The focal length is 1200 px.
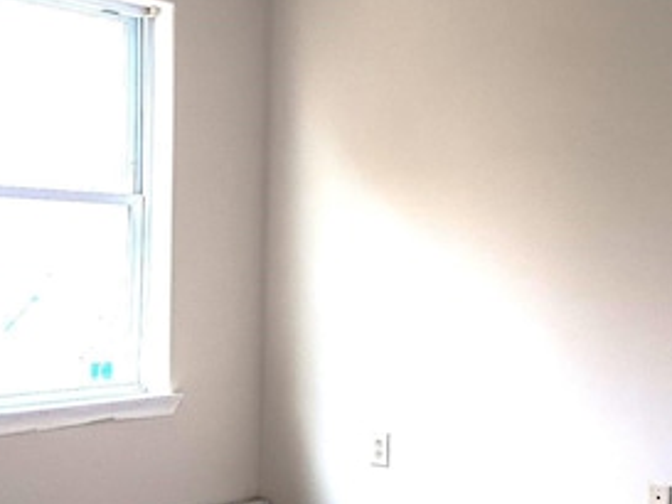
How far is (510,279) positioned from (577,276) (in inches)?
9.6

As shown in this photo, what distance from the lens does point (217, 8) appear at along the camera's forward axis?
427 centimetres

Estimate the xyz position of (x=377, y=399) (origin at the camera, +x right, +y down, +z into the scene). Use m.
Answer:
(0.15, 0.51, 4.13)

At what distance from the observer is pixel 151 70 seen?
13.7ft

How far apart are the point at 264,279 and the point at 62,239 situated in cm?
81

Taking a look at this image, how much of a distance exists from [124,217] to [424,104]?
1.09 metres

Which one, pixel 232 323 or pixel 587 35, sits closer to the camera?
pixel 587 35

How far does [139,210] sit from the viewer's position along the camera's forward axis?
416 centimetres

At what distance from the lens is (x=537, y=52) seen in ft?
12.2

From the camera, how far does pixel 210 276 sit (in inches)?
168

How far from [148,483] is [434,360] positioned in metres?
1.04

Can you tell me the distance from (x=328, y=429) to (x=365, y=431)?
0.17m

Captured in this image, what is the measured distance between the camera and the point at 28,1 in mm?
3814

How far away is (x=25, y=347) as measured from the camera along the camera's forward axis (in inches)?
151

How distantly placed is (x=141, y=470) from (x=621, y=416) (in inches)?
62.9

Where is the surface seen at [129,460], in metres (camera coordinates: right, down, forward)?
(-0.67, 0.69, 4.00)

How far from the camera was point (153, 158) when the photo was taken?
13.7 feet

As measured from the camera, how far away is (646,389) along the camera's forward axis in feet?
11.3

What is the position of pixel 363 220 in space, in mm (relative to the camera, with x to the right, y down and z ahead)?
(96, -111, 4171)

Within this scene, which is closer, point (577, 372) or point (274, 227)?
point (577, 372)
